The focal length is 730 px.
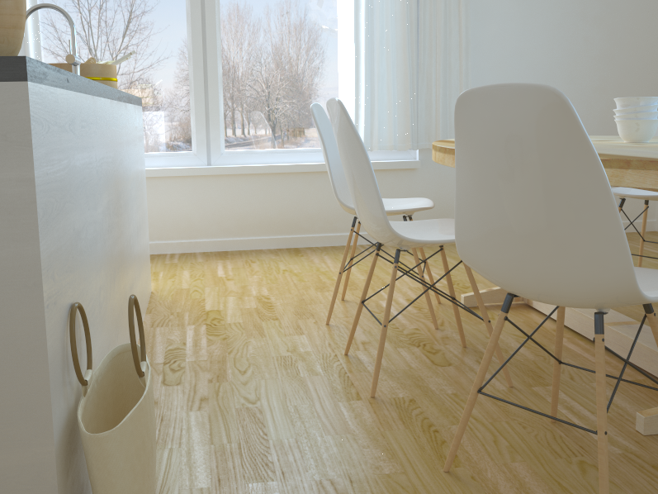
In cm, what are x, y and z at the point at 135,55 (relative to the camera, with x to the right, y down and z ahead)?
(-120, -119, 447)

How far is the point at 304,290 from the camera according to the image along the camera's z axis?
11.8ft

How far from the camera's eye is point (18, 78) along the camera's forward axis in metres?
1.13

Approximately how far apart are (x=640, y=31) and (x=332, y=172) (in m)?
3.11

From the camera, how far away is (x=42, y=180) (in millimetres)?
1218

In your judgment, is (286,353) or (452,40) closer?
(286,353)

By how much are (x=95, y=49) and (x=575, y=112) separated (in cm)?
375

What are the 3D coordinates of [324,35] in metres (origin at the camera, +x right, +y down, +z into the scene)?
(-0.03, -1.36, 4.65)

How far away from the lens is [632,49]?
494 centimetres

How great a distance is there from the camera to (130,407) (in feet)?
5.72

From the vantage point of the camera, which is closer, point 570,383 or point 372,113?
point 570,383

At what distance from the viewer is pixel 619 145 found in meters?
2.43

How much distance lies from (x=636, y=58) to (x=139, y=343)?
12.8 ft

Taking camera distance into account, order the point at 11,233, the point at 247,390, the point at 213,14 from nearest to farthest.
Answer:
the point at 11,233
the point at 247,390
the point at 213,14

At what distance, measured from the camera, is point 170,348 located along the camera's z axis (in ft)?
8.93

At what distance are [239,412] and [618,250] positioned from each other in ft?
3.90

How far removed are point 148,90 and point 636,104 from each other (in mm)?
2981

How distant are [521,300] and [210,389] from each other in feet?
5.18

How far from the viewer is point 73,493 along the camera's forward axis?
1.40m

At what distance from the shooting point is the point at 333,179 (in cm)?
290

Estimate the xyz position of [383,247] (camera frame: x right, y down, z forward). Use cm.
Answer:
(35, 0, 472)

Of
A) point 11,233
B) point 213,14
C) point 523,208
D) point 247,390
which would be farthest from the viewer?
point 213,14

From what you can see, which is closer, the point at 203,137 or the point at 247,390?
the point at 247,390
